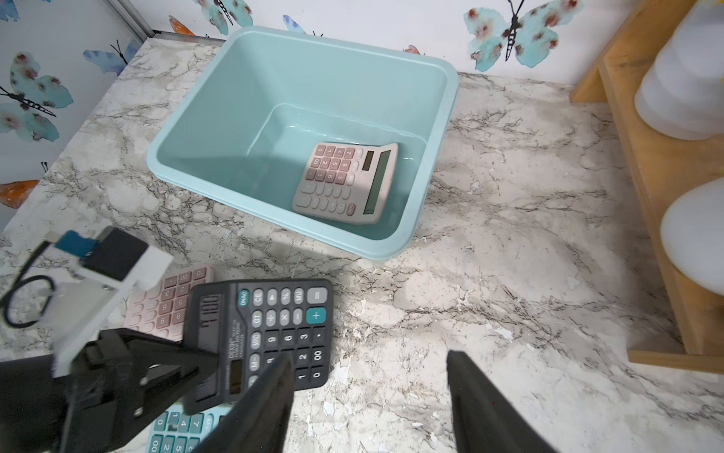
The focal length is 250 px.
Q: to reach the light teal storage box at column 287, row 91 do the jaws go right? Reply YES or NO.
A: NO
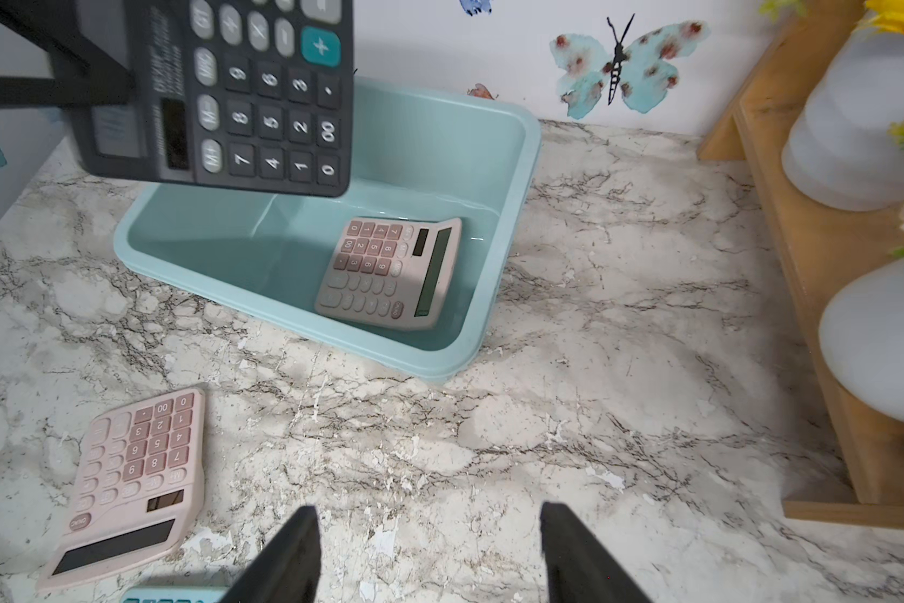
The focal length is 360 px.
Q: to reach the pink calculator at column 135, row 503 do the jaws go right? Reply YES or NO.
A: NO
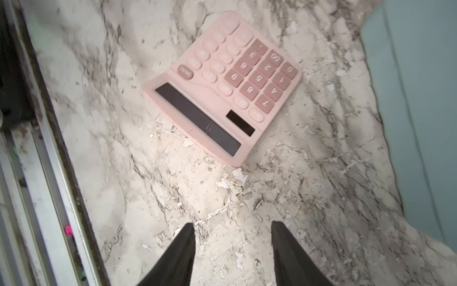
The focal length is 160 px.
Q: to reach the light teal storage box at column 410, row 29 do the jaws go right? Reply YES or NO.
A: YES
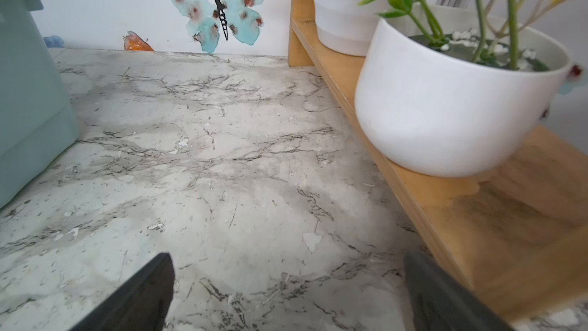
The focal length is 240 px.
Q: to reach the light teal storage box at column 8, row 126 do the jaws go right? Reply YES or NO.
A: NO
